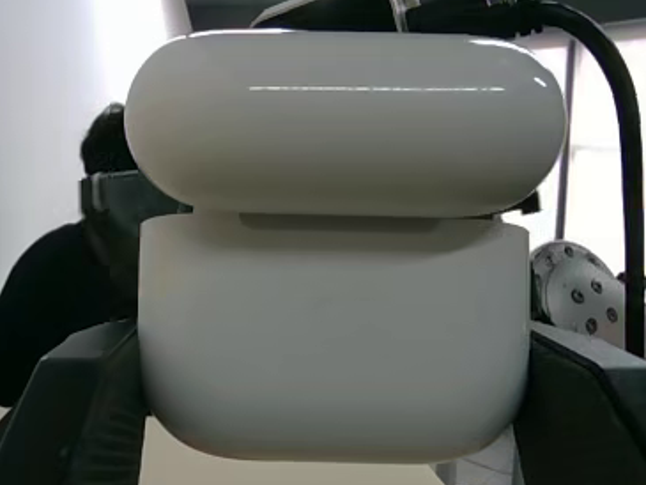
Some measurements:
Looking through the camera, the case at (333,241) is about 8.6cm away.
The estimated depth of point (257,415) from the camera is 8.4cm.
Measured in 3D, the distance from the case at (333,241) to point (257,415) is 2.3cm.
